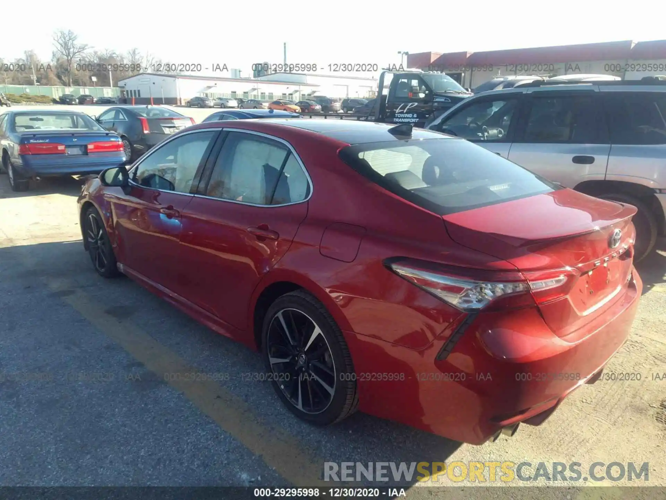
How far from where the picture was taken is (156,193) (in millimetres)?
3934

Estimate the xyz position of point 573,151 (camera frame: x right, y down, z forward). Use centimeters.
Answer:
(254, -104, 523)

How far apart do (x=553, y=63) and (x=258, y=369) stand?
120 feet

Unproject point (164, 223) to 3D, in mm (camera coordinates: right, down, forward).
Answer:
(-1276, -201, 3758)

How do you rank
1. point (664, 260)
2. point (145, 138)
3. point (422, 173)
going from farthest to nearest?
1. point (145, 138)
2. point (664, 260)
3. point (422, 173)

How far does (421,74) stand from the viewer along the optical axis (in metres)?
12.0

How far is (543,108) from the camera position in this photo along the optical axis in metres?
5.59

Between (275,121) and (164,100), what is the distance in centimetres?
6885

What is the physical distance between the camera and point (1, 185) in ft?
34.3

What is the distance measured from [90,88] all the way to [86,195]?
77413mm

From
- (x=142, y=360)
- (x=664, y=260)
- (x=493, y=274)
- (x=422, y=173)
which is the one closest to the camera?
(x=493, y=274)

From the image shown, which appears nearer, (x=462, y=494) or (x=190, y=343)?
(x=462, y=494)

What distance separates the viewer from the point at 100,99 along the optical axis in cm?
6056

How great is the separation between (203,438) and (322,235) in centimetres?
131

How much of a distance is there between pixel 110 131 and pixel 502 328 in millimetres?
10323

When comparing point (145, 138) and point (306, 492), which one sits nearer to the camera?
point (306, 492)

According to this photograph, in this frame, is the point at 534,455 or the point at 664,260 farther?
the point at 664,260

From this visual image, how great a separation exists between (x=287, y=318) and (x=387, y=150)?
1.15 metres

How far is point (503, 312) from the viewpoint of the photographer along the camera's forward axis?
205cm

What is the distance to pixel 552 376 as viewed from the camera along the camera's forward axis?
7.00 feet

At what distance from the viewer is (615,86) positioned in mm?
5191

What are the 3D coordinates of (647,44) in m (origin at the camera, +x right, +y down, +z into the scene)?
(19.39, -12.65, 30.64)

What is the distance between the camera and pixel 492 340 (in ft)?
6.66
